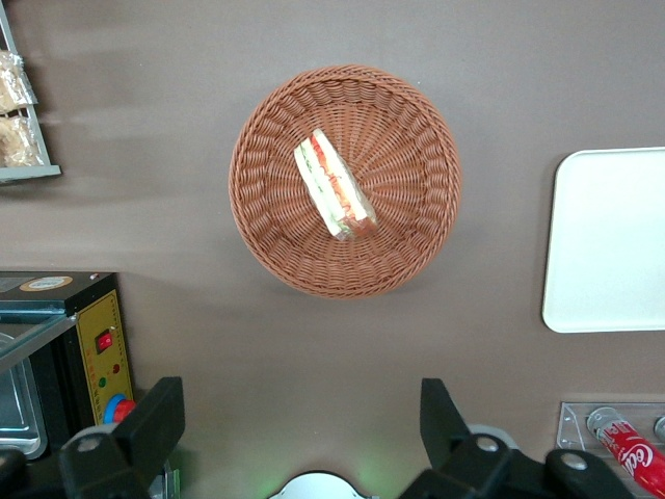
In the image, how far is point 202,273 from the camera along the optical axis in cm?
60.4

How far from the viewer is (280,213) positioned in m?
0.562

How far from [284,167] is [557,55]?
0.378 m

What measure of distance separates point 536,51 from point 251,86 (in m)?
0.368

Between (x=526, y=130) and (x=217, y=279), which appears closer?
(x=526, y=130)

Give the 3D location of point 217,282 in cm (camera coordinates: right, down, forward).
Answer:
(-17.7, 4.1, 60.7)

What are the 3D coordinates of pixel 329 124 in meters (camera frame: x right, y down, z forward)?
(-0.007, -0.171, 0.526)

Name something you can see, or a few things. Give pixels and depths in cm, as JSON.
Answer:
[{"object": "sandwich", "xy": [334, 186], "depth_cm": 46.3}, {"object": "round reddish-brown wicker basket", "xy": [259, 239], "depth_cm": 53.8}, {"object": "cream-beige tray", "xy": [614, 239], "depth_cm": 56.7}]

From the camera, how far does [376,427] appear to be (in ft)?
2.187

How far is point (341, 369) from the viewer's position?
25.19 inches

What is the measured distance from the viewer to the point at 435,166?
1.697 ft

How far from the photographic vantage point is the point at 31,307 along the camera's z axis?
19.24 inches

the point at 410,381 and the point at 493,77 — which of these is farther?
the point at 410,381

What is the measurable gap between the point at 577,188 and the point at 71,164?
708 mm

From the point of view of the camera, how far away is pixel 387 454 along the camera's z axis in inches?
26.76

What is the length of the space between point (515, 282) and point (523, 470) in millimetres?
537

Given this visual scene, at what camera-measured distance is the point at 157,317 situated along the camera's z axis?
62.6cm
